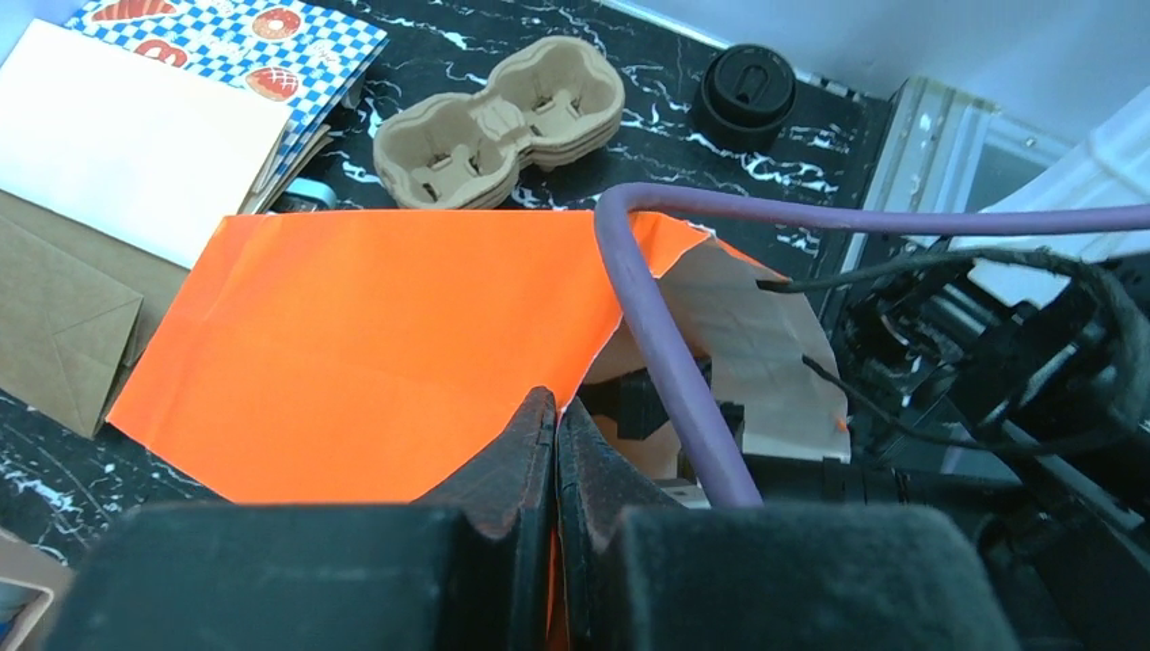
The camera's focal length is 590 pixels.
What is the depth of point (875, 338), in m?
0.470
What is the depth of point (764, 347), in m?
0.255
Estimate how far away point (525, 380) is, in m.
0.158
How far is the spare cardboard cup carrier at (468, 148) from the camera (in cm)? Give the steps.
Physical size ≈ 21.6 cm
Endpoints: (387, 190), (616, 72)
Size in pixels = √((616 − 387)² + (190 − 72)²) = 258 px
Distance from the camera = focal length × physical size ÷ size in pixels = 590 × 21.6 ÷ 258 = 49.4 cm
